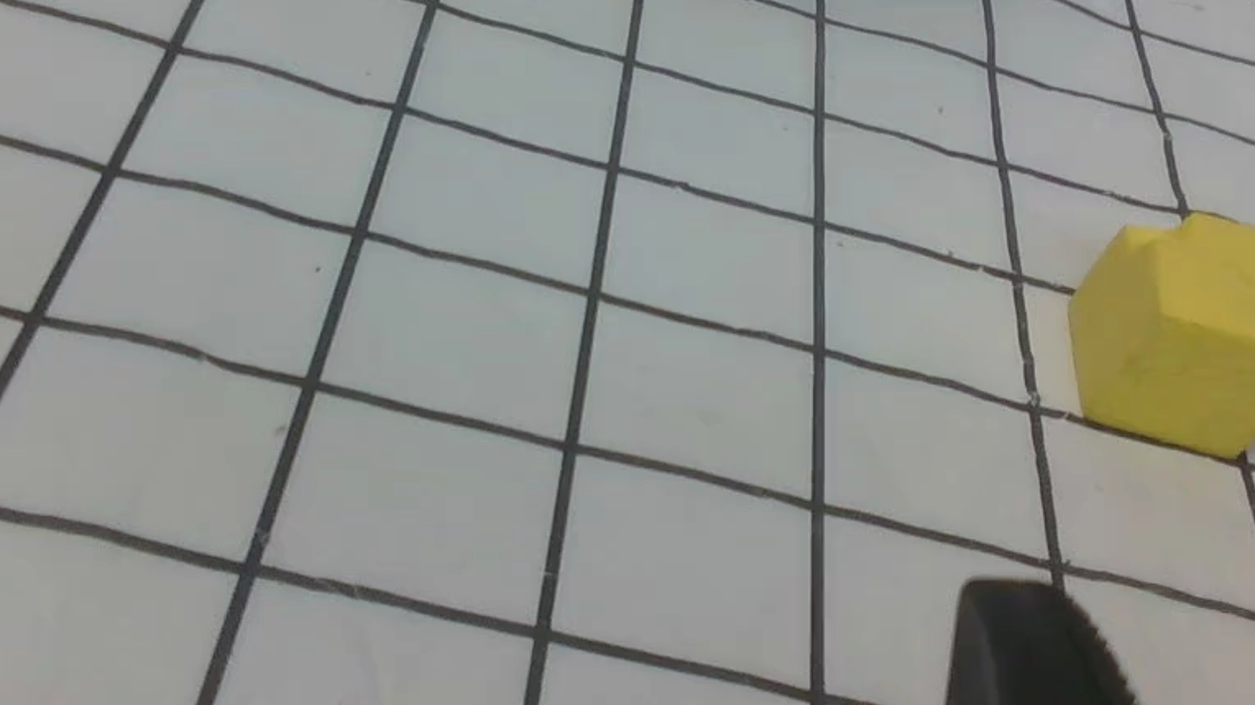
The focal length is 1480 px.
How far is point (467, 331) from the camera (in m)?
0.287
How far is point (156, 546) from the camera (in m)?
0.237
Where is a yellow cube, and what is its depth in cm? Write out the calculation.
Location: (1195, 332)
Edge pixels: (1163, 443), (1229, 219)
Span in the image = √((1229 − 1163)² + (443 − 219)²) = 234 px
Physical span ≈ 5.0 cm
Depth = focal length × physical span / span in the image = 1480 × 5.0 / 234 = 31.6 cm
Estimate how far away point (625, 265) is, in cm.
31.3
